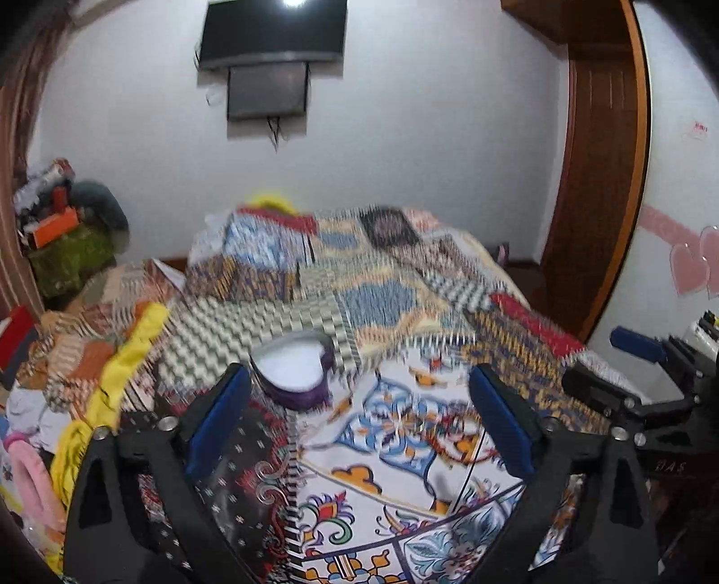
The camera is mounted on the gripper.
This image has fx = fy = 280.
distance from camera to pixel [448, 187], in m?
That's 1.556 m.
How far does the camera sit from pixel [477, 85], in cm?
122.9 cm.
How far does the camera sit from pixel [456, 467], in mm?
The camera is 165 mm from pixel [456, 467].
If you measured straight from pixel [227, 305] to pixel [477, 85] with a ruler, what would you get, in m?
About 1.773 m, straight-line.
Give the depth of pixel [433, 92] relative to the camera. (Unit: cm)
Pixel [433, 92] sits about 122.8 cm away.
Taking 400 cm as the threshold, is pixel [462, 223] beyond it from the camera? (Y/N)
N
